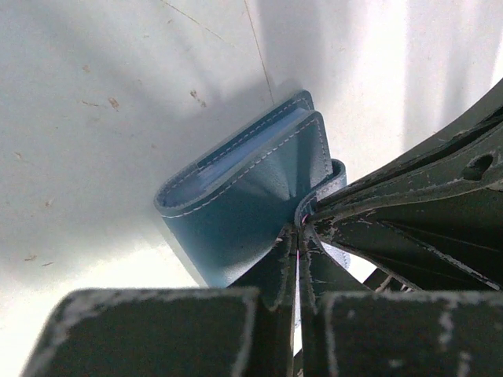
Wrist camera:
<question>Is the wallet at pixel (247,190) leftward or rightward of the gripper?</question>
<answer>left</answer>
